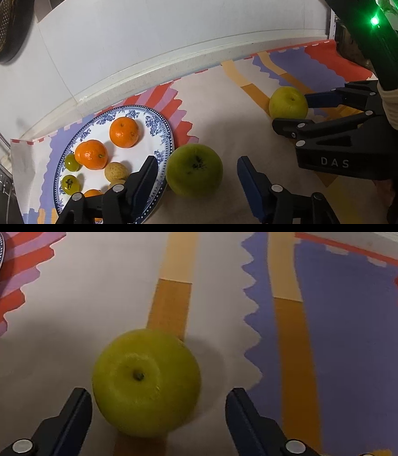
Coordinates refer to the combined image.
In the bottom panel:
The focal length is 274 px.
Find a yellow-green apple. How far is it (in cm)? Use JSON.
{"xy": [145, 382], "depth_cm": 10.4}
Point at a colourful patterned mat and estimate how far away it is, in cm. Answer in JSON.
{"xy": [75, 280], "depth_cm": 20.1}
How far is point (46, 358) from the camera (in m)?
0.16
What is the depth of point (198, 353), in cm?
16.2
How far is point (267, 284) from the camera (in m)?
0.20
